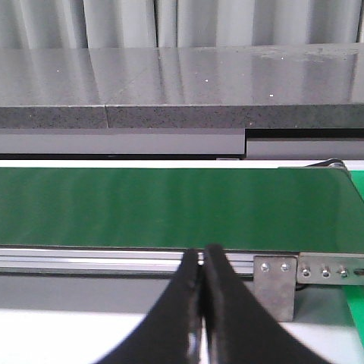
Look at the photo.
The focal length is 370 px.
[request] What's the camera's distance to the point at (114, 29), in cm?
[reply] 118.5 centimetres.
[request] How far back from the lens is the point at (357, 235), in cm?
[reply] 30.5 centimetres.
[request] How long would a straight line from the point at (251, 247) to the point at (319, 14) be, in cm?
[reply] 101.1 centimetres.
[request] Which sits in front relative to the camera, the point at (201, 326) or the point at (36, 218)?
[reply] The point at (201, 326).
